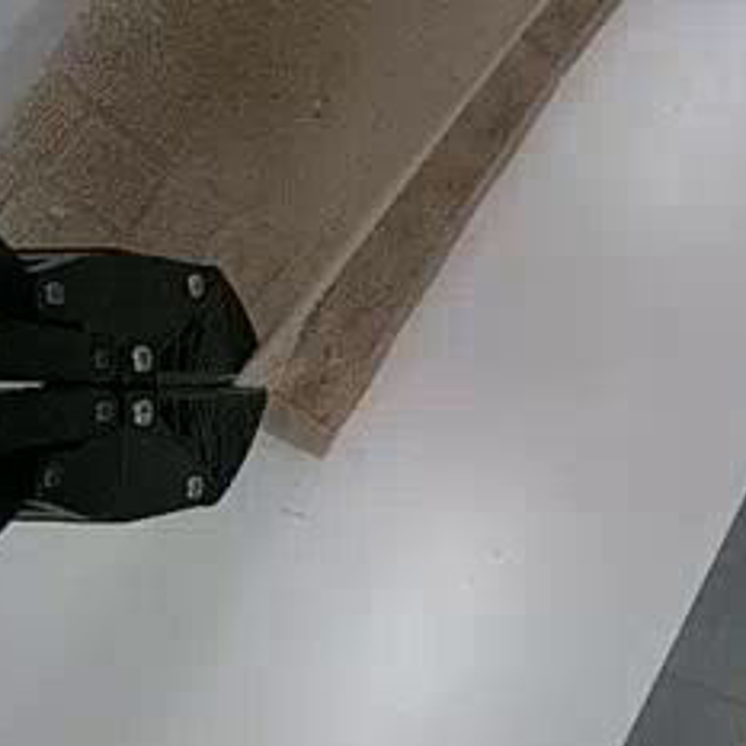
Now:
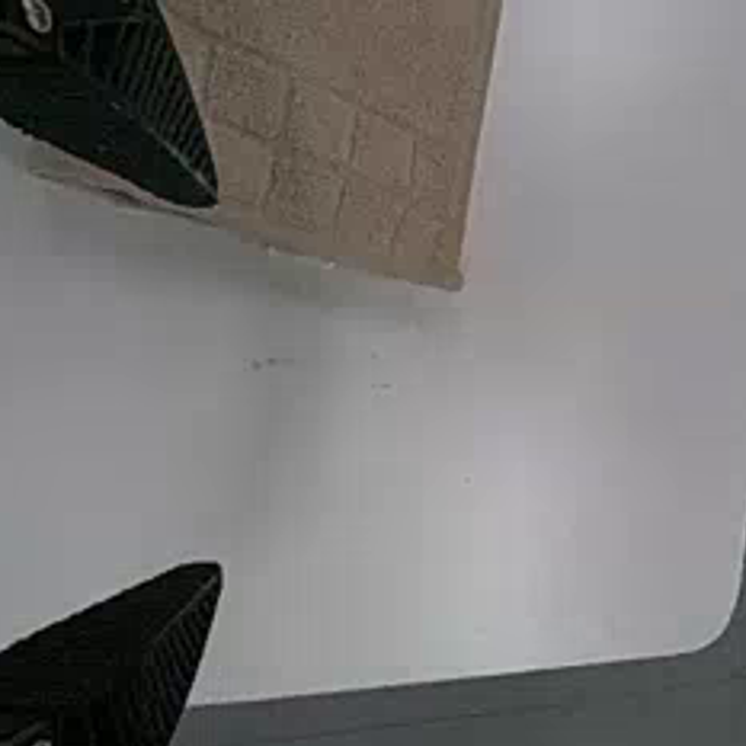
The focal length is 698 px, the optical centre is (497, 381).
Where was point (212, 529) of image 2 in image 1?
[70, 605]
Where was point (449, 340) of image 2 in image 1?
[377, 489]
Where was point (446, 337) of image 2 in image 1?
[375, 485]
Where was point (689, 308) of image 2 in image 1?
[630, 520]
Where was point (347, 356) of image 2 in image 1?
[269, 477]
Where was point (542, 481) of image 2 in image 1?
[423, 647]
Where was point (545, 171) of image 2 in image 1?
[530, 356]
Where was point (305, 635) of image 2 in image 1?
[124, 733]
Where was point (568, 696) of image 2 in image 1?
out of view
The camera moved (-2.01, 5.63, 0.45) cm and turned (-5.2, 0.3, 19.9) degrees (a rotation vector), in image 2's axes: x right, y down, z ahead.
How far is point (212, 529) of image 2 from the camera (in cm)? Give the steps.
In image 1: (70, 605)
Lens distortion: small
Without the rotation = (70, 605) rotated by (5.2, -0.3, -19.9) degrees = (167, 666)
Parallax in y = 666 - 529 = 137 px
Pixels from centre = 666 - 381 = 285 px
Depth = (focal length * move down - pixels from centre * move ahead) / parallax = (698 * 5.63 - 285 * 0.45) / 137 = (3929.74 - 128.25) / 137 = 3801.49 / 137 = 27.7 cm
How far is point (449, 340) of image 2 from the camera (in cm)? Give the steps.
In image 1: (377, 489)
Lens distortion: small
Without the rotation = (377, 489) rotated by (5.2, -0.3, -19.9) degrees = (407, 461)
Parallax in y = 461 - 340 = 121 px
Pixels from centre = 461 - 381 = 80 px
Depth = (focal length * move down - pixels from centre * move ahead) / parallax = (698 * 5.63 - 80 * 0.45) / 121 = (3929.74 - 36) / 121 = 3893.74 / 121 = 32.2 cm
